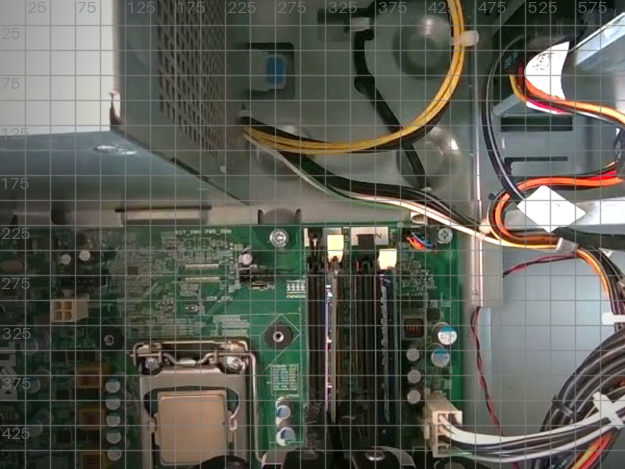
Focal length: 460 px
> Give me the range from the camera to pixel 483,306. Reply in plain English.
Looks like 0.208m.
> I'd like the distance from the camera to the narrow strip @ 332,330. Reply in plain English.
0.190m or so.
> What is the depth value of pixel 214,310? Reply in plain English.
0.200m.
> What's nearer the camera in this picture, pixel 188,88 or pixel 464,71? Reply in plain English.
Should be pixel 188,88.
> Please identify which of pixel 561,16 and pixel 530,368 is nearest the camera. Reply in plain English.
I'd say pixel 561,16.
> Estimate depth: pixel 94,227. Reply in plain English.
Looks like 0.200m.
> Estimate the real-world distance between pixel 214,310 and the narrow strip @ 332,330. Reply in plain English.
approx 0.053m
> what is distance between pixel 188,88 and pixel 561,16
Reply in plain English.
About 0.127m apart.
